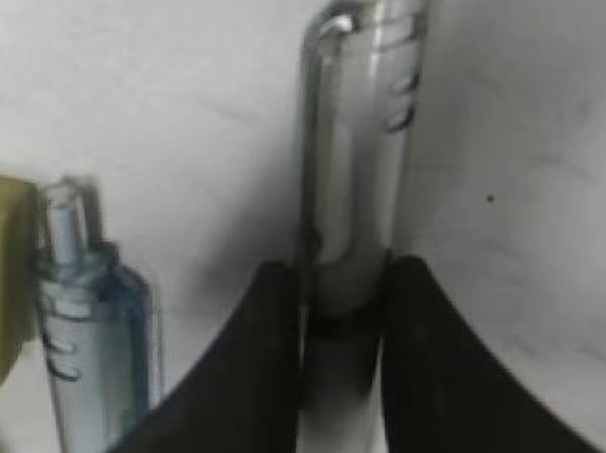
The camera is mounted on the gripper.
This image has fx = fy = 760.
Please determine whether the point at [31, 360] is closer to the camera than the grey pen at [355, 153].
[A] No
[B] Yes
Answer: A
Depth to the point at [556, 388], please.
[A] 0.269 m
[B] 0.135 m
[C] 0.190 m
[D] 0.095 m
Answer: B
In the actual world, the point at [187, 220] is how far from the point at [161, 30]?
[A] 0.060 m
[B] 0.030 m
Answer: B
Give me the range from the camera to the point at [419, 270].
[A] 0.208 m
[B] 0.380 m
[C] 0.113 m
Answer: C
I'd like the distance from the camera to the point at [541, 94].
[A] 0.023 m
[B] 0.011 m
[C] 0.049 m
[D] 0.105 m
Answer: D
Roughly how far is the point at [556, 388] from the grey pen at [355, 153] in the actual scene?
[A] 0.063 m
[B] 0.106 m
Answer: A
